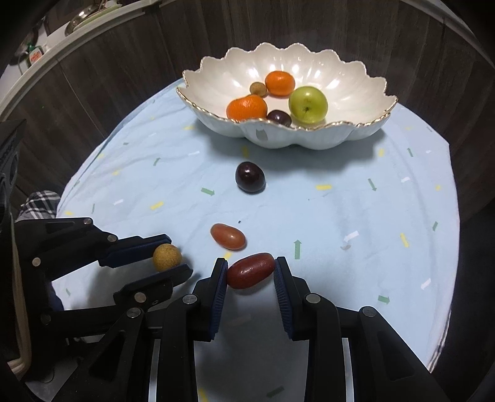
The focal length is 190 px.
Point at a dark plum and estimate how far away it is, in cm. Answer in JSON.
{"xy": [250, 177], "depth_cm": 16.7}
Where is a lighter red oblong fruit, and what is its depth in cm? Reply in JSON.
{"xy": [228, 237], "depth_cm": 14.8}
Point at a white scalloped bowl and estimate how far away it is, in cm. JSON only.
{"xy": [356, 136], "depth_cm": 15.6}
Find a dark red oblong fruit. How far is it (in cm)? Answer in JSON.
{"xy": [251, 271], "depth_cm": 11.1}
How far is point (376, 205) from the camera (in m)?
0.158
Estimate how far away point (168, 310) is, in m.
0.069
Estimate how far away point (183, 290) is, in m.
0.141
